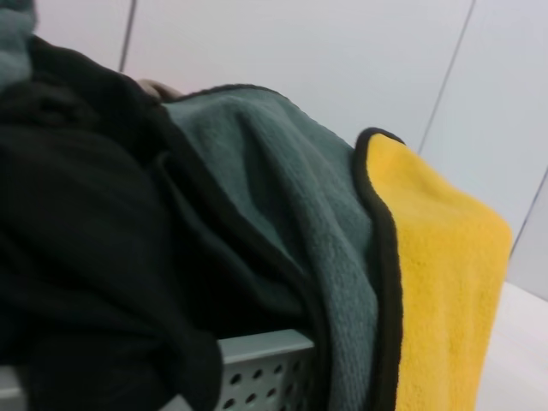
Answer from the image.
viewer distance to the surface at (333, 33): 18.2 inches.
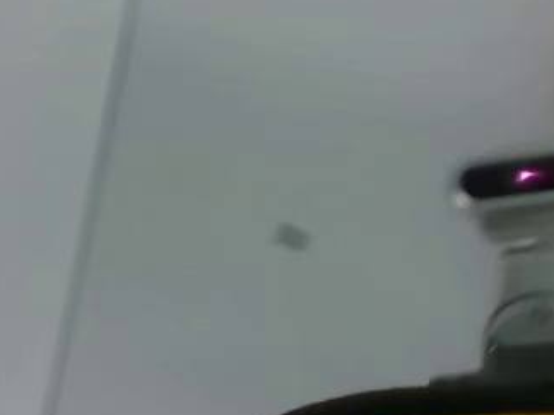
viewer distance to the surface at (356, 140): 34.7 inches.
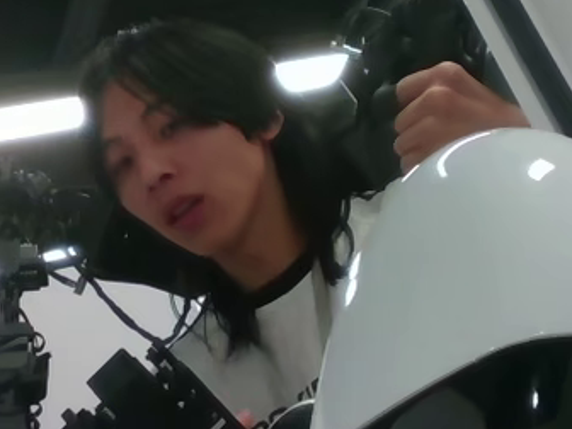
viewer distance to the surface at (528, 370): 9.9 inches.
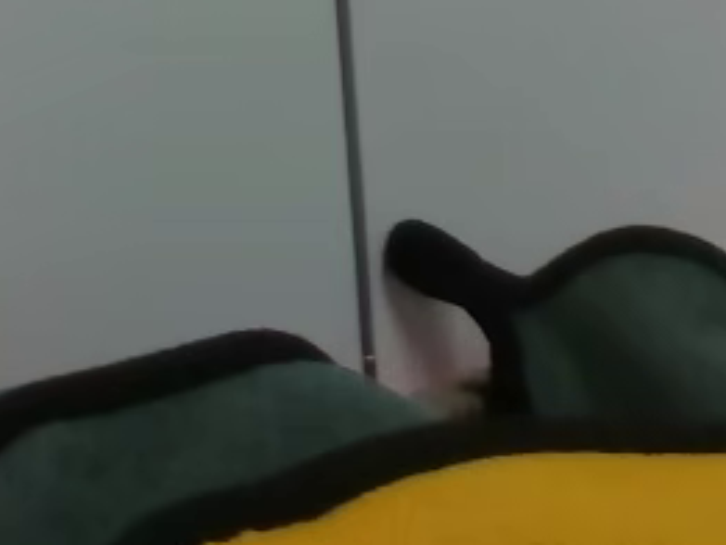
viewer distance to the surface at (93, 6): 13.4 inches.
